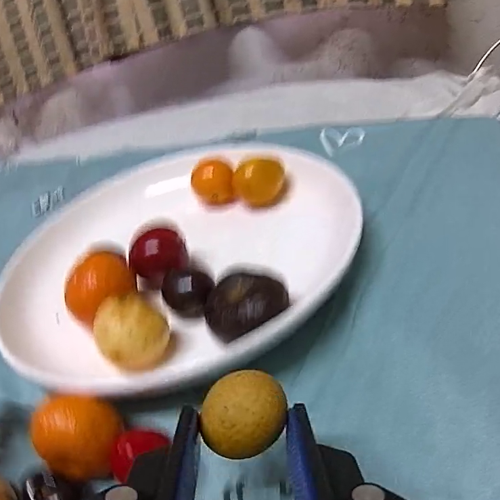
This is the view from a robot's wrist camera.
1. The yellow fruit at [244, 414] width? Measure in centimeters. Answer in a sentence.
Side to side, the width of the yellow fruit at [244, 414] is about 2.5 centimeters.
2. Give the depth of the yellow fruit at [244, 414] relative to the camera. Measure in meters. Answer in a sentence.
The estimated depth of the yellow fruit at [244, 414] from the camera is 0.112 meters.
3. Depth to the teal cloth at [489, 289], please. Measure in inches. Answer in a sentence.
The camera sees the teal cloth at [489, 289] at a depth of 7.4 inches.
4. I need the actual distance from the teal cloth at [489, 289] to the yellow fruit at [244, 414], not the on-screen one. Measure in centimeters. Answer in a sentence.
The teal cloth at [489, 289] and the yellow fruit at [244, 414] sit about 15.1 centimeters from each other.
